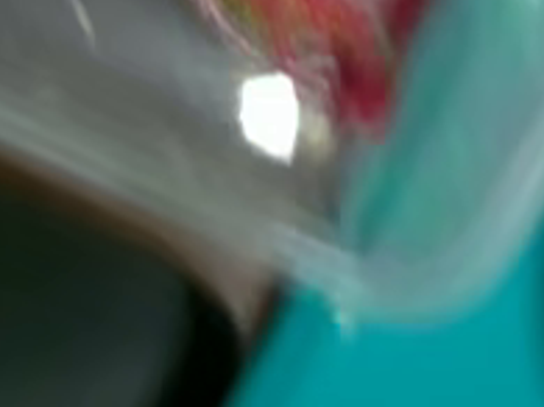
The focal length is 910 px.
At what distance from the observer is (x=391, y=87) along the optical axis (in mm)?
226

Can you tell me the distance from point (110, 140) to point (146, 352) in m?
0.059

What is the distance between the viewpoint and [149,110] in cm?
23.9

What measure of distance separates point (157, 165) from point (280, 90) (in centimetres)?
3.8

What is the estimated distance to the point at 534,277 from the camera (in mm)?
264

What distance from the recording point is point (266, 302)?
25.5 centimetres

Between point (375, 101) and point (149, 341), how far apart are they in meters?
0.091

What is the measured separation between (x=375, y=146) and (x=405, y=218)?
0.024m

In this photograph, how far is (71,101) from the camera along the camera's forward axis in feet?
0.782

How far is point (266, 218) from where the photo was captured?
0.253m

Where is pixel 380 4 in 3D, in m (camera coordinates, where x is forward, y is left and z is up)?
(0.226, -0.027, 0.048)

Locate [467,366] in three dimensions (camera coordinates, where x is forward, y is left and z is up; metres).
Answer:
(0.266, -0.059, -0.049)

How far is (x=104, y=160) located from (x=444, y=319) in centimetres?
10.6

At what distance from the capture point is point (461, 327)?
0.263 meters

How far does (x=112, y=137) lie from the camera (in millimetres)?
243

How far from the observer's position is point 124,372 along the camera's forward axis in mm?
253

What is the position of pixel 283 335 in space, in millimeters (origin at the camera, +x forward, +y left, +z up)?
(250, -3, -37)

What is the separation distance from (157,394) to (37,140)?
0.251ft
